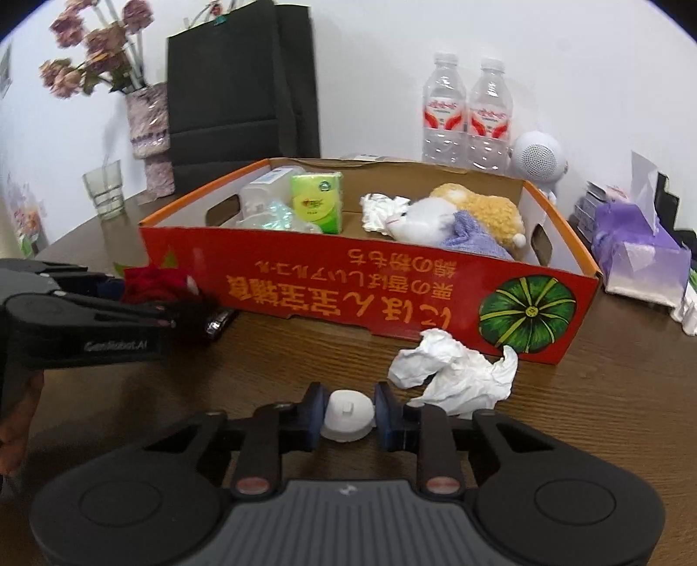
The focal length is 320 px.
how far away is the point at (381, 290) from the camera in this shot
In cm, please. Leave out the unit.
18.5
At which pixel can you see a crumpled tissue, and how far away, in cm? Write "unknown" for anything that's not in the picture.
(453, 370), 15.0 centimetres
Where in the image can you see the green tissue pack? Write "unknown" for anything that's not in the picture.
(317, 201)
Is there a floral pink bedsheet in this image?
no
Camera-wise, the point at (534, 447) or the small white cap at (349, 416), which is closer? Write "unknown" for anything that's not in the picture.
point at (534, 447)
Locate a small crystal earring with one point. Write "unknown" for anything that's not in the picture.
unknown
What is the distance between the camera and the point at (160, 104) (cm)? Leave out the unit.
43.0
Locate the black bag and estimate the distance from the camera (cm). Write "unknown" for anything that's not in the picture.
(244, 87), 36.1 centimetres
